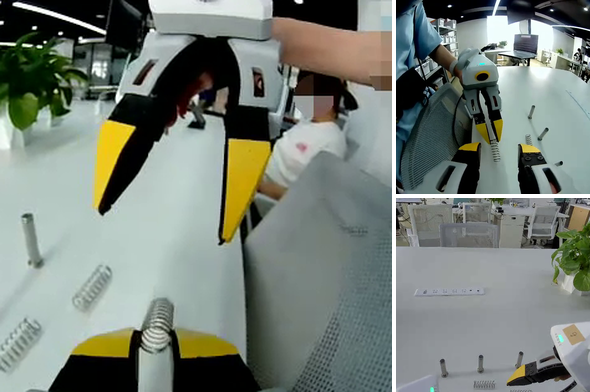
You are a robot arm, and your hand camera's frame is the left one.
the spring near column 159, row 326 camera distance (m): 0.116
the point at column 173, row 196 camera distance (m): 0.433
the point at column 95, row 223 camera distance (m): 0.319
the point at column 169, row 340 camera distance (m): 0.113
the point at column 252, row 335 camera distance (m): 0.236
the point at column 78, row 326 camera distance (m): 0.176
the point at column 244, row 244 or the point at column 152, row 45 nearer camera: point at column 152, row 45
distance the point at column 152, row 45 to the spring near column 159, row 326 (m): 0.167
